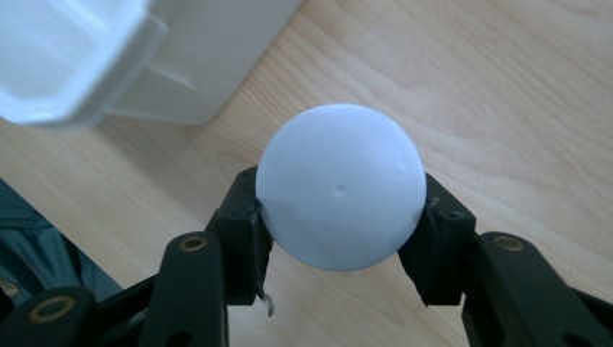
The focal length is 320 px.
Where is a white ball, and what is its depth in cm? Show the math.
Position in the image: (341, 178)
Edge pixels: (256, 187), (425, 187)
Size in pixels = 425 - 256 = 169 px
Actual size: about 4.4 cm
Distance = focal length * actual size / size in pixels = 320 * 4.4 / 169 = 8.3 cm
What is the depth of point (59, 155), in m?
0.230
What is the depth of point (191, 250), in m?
0.068
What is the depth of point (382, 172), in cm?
7.9
